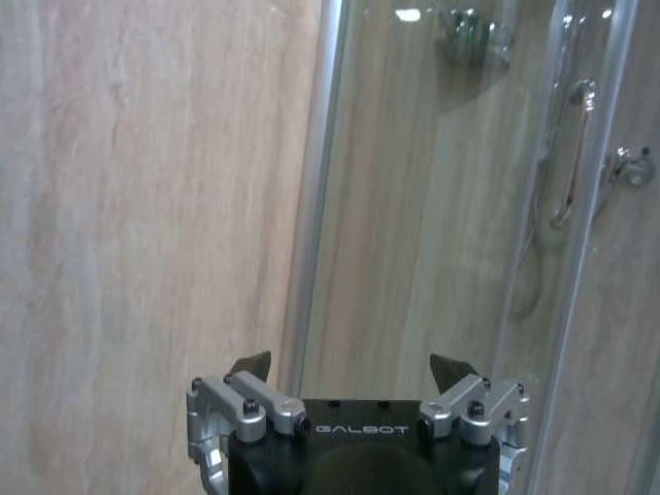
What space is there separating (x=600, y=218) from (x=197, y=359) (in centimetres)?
130.6

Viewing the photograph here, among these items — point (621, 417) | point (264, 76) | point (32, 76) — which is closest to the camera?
point (32, 76)

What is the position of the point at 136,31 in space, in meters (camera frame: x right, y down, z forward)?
(-0.229, -0.188, 0.382)

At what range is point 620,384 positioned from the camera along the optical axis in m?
1.131

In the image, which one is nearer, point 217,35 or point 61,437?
point 61,437

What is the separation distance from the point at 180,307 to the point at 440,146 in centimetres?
45.9

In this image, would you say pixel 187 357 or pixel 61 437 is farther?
pixel 187 357

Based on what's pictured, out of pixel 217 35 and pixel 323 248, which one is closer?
pixel 217 35

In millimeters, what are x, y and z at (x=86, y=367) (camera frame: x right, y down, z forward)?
(-299, 105, 397)

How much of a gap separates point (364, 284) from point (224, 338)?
265 mm

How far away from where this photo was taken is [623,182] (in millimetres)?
1120

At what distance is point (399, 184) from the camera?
23.96 inches

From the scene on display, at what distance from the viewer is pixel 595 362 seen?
1167 millimetres

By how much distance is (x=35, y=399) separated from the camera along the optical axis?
36.0cm

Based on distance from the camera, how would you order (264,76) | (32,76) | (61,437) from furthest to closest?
(264,76) > (61,437) > (32,76)

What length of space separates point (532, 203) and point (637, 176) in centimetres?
91.3

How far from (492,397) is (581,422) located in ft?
4.518

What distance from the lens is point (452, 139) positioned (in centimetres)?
56.2

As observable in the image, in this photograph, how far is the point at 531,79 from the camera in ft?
1.650

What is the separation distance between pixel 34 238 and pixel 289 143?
1.277 ft

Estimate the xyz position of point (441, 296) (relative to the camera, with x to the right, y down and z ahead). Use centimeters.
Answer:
(18.2, 5.9, 57.6)

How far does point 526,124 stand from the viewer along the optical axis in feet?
1.665

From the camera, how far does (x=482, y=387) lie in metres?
0.153
